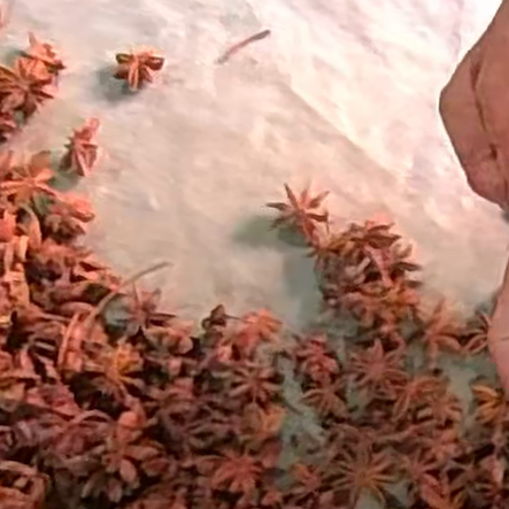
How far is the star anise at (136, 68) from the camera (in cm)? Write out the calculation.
Opposite edges: (114, 68), (162, 68)
True size ≈ 2.4 cm
Size in the image = 162 − 114 = 48 px
Focal length ≈ 900 px
Distance from the camera = focal length × true size ÷ size in the image = 900 × 2.4 ÷ 48 = 45.0 cm
